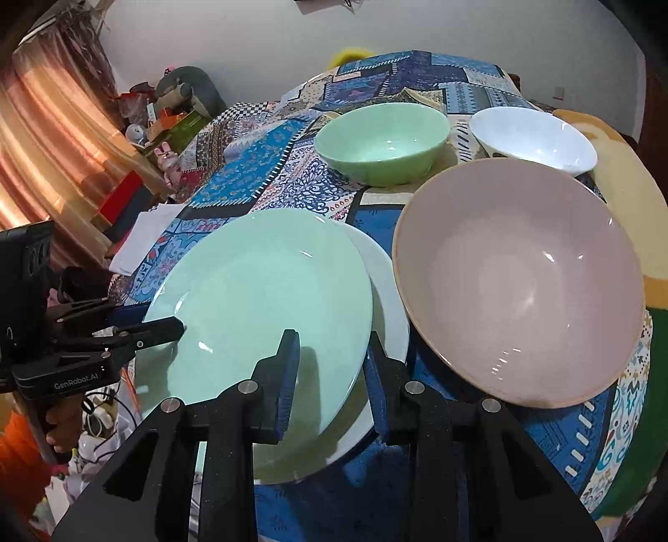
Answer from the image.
white plate pixel ... (383, 299)
green bowl in frame ... YES
viewer distance to the large pink bowl seen at (522, 283) ... 5.2 inches
